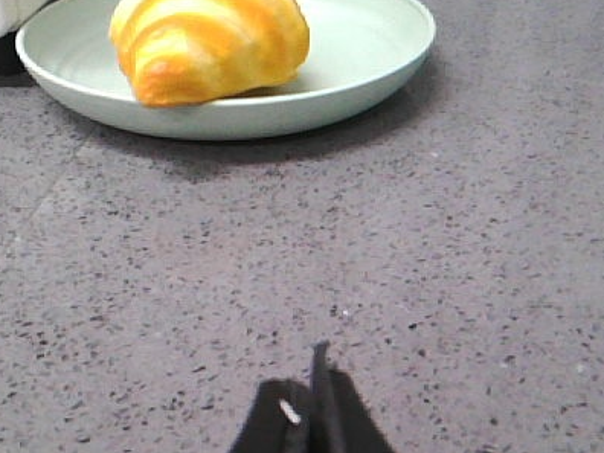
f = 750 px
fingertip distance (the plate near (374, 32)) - 31.5 cm
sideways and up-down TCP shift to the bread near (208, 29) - Left by 3.6 cm / up by 4.3 cm
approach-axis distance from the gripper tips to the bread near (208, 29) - 18.7 cm
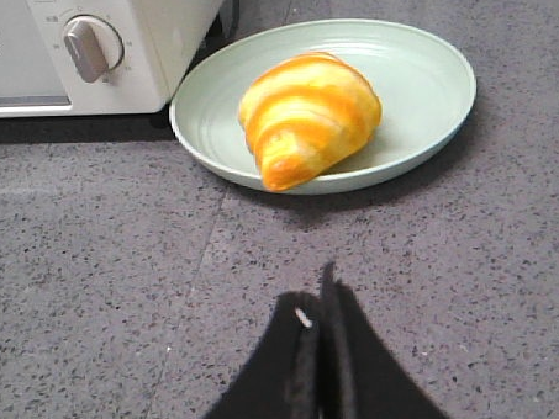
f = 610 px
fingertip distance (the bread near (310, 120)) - 20.6 cm
